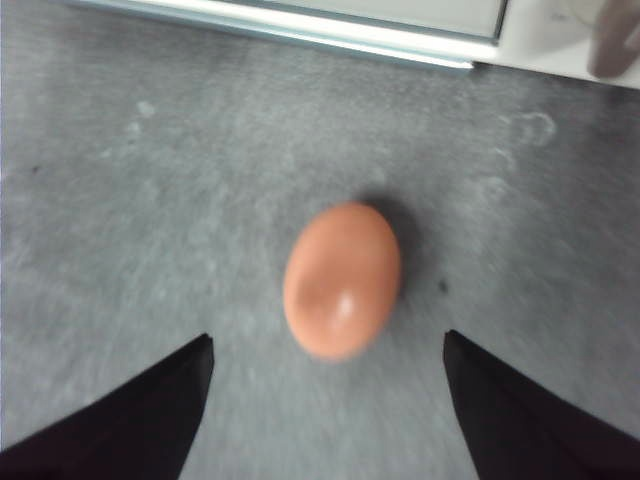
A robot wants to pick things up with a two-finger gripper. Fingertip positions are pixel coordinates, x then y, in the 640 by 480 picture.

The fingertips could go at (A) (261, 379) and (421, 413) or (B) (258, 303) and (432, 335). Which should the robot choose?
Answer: B

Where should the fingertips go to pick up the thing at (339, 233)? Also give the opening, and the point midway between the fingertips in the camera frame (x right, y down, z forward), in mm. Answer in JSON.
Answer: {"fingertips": [[272, 275], [428, 287]], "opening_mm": 66, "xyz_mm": [8, 18, 186]}

